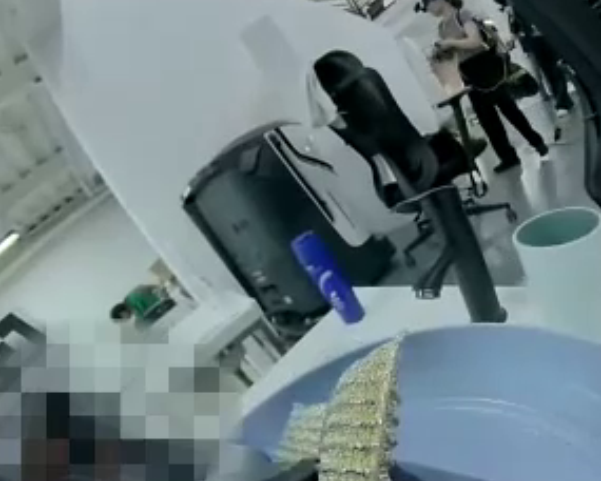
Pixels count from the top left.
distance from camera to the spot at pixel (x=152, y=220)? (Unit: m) 1.757 metres
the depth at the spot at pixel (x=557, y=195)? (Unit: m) 1.463 metres
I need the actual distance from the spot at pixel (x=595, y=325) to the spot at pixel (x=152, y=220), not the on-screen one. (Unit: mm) 1902 millimetres
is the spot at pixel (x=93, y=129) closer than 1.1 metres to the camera no
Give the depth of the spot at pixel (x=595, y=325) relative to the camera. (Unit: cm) 21.2 centimetres
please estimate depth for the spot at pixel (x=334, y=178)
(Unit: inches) 69.9 inches
